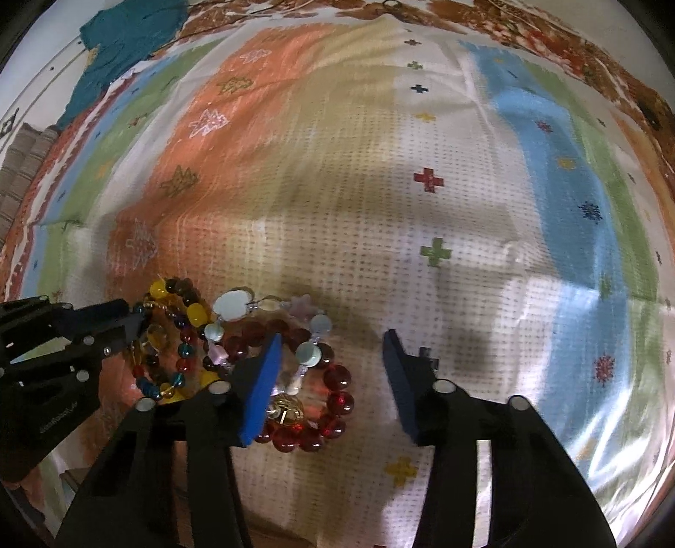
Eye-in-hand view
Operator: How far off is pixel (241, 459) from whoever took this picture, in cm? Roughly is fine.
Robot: Roughly 11 cm.
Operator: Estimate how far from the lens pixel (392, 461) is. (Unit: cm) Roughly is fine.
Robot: That's 10 cm.
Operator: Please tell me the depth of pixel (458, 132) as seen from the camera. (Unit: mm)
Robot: The depth is 164 mm.
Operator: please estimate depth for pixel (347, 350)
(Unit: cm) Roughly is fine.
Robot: It's about 13 cm away.
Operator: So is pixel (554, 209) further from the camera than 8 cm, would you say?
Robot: yes
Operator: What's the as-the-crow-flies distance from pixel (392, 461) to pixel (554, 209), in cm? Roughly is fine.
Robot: They're about 19 cm apart.
